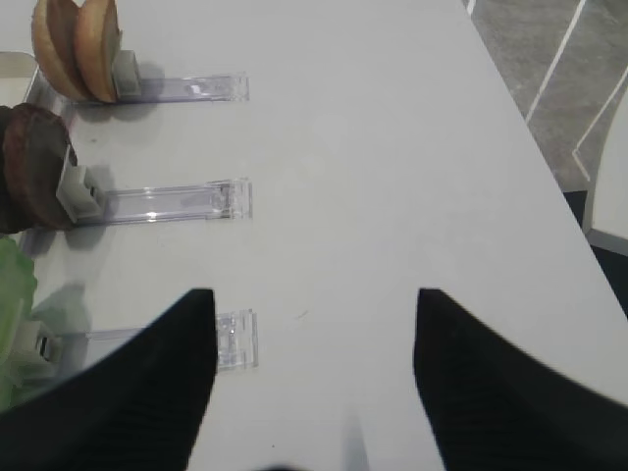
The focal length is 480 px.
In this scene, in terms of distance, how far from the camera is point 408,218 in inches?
16.07

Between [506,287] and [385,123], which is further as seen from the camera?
[385,123]

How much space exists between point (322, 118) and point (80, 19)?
0.734 feet

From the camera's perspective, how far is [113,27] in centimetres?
42.0

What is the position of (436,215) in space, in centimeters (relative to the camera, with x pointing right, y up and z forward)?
(10.2, 0.5, 41.1)

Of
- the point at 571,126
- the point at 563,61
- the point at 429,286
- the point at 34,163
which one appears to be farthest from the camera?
the point at 563,61

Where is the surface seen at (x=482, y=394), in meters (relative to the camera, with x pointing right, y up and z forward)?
(0.028, -0.029, 0.082)

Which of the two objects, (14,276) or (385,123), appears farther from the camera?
(385,123)

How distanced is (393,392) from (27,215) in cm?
27.7

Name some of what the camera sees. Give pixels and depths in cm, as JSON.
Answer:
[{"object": "patties", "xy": [34, 177], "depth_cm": 32.6}]

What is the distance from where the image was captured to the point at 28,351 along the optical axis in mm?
290

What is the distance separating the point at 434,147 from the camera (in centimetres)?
45.6

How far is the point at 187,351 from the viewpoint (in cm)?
9.7

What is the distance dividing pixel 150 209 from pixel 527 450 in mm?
377

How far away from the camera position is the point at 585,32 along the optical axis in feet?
6.029

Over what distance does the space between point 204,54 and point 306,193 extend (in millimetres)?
221

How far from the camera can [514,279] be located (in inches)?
14.93

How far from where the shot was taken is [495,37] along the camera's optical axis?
70.03 inches
